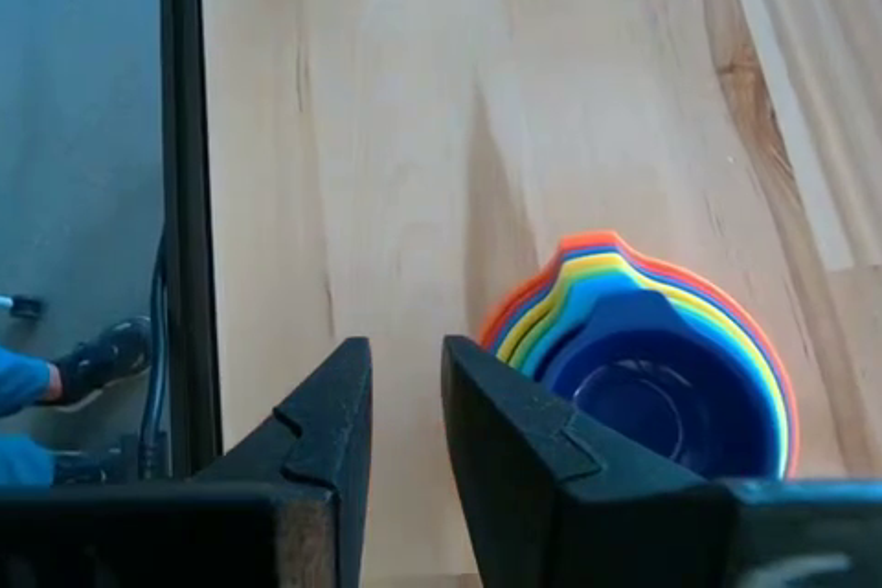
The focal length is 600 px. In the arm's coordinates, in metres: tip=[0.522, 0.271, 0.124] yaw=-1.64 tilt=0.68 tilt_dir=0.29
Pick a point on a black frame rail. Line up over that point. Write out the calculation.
Black frame rail: pixel (179, 203)
Going straight down, the gripper lands at: (473, 392)
Error right in the image ≈ -0.127 m
Error up in the image ≈ 0.085 m
Image right, in the arm's axes = (cos(yaw), sin(yaw)) = (cos(-1.64), sin(-1.64)) = (-0.069, -0.998)
Image up, in the arm's axes = (-sin(yaw), cos(yaw)) = (0.998, -0.069)
Move = error right × image right + error up × image up = -0.127 × (-0.069, -0.998) + 0.085 × (0.998, -0.069) = (0.094, 0.121) m
Goal = tip + move = (0.522, 0.271) + (0.094, 0.121) = (0.616, 0.392) m
Length of the move = √(0.094² + 0.121²) = 0.153 m
Lined up already (within 0.02 m)? 0.153 ≥ 0.02, so no
